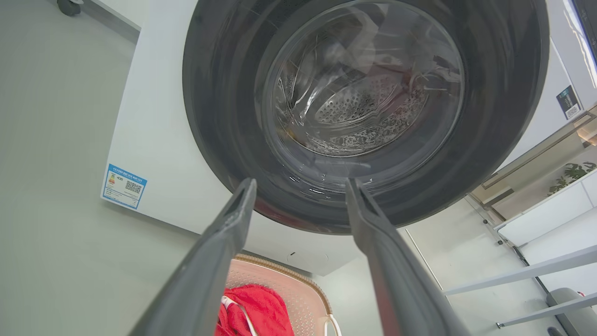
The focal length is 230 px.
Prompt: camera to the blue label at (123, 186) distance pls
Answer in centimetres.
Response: That's 49.2 cm.

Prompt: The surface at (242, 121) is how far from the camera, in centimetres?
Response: That's 35.6 cm.

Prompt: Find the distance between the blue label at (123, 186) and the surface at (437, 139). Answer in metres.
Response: They're about 0.637 m apart.

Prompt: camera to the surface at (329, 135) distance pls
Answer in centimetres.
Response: Close to 42.4 cm.

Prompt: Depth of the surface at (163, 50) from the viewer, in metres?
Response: It's roughly 0.306 m from the lens.

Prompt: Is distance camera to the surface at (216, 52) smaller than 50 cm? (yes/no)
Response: Yes.

